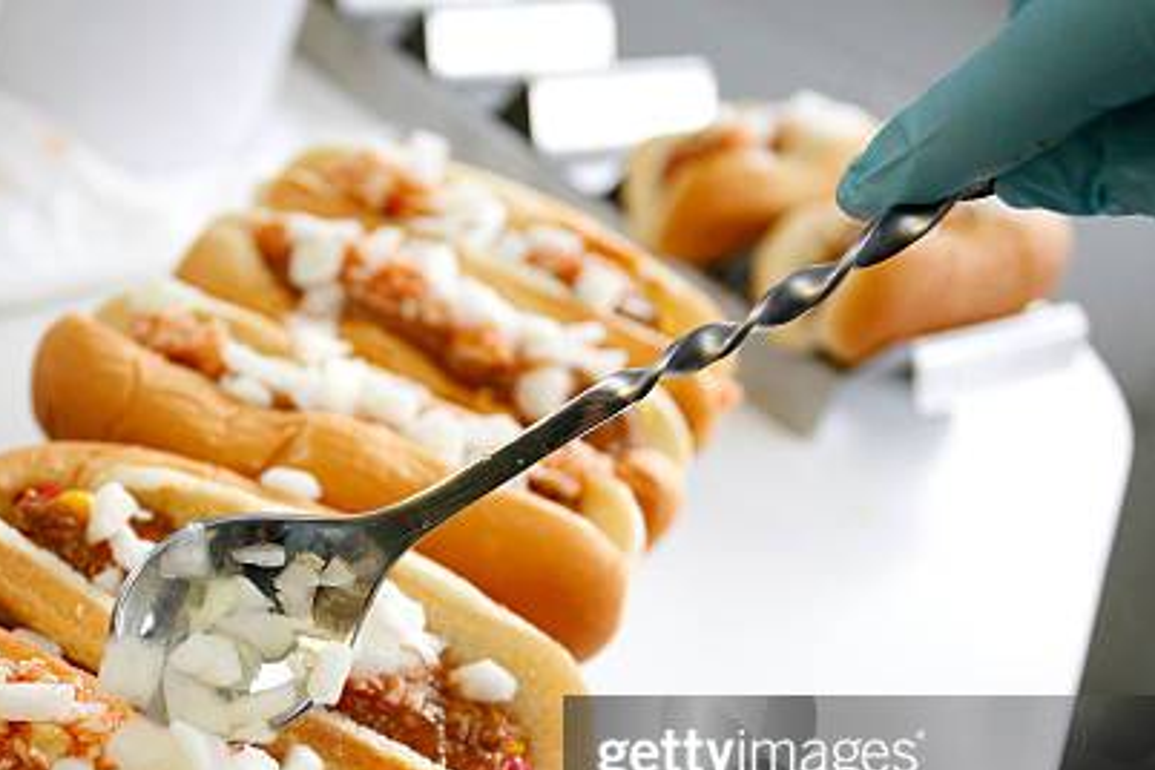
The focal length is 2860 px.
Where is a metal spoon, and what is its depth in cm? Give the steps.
Location: (475, 481)
Edge pixels: (113, 636), (984, 188)
Size in pixels = sqrt((984 - 113)^2 + (636 - 188)^2) = 979 px
Actual size ≈ 16.1 cm
Depth = focal length * actual size / size in pixels = 2860 * 16.1 / 979 = 47.0 cm
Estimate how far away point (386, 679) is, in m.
0.514
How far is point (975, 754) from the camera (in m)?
0.640
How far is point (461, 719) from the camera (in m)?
0.523
